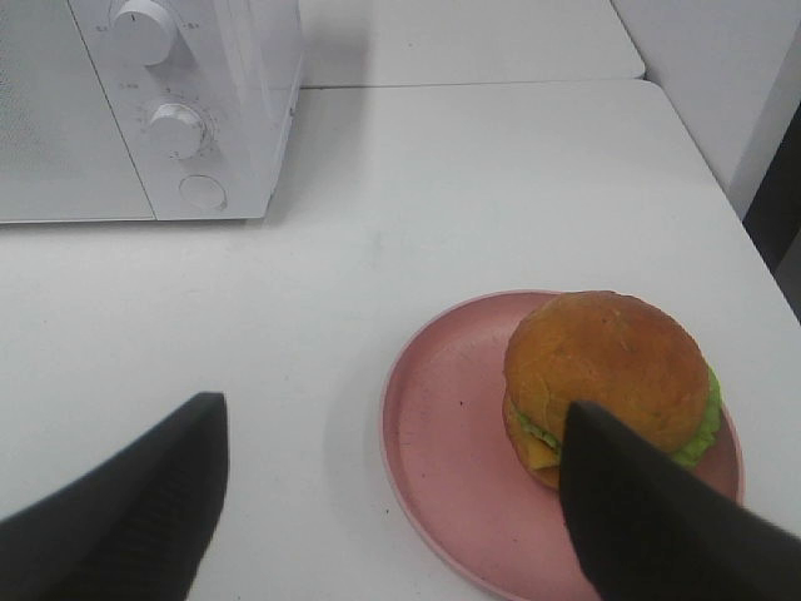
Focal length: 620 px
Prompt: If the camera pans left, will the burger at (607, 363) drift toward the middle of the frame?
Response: no

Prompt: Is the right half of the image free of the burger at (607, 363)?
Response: no

